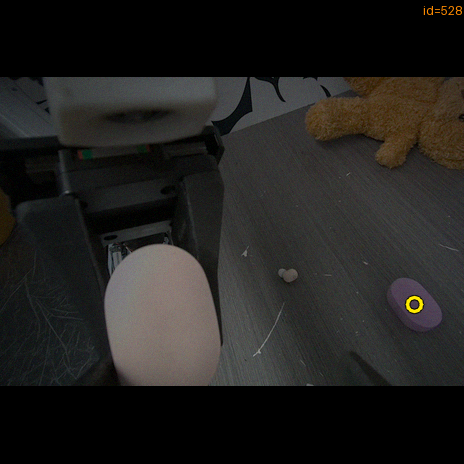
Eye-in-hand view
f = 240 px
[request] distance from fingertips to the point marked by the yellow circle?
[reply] About 11.7 inches
